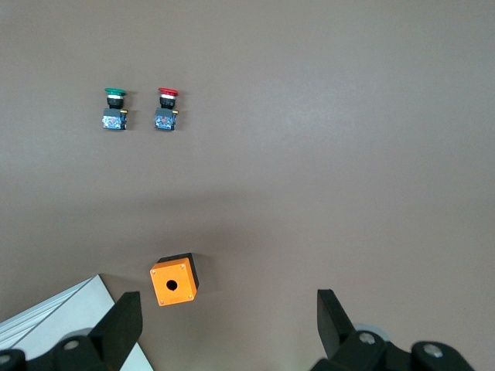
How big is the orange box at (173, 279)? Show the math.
Actual span ~ 9.3 cm
Endpoints: (169, 257), (179, 302)
Apparent span = sqrt((179 - 169)**2 + (302 - 257)**2) = 46 px
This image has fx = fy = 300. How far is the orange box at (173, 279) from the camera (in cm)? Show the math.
Depth = focal length * actual span / apparent span = 300 * 9.3 / 46 = 60.7 cm
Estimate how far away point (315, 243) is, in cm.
63.6
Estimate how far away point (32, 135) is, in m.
0.614
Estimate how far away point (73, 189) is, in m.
0.629
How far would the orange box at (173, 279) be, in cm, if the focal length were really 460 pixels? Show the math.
Depth = focal length * actual span / apparent span = 460 * 9.3 / 46 = 93.0 cm
